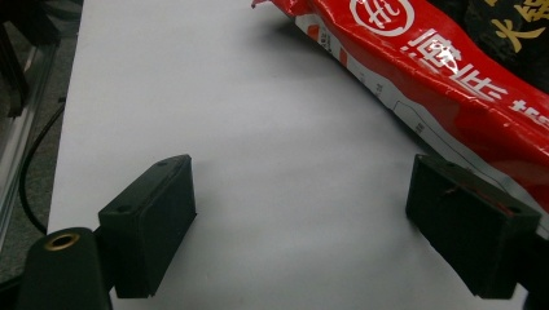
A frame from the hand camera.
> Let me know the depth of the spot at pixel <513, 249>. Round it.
approx. 6 cm
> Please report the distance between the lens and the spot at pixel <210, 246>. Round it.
approx. 10 cm
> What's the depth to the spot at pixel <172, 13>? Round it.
approx. 16 cm
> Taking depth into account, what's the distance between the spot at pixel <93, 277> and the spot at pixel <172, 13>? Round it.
approx. 15 cm
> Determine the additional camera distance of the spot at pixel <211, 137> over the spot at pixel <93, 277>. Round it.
approx. 7 cm
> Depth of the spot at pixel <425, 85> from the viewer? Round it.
approx. 9 cm
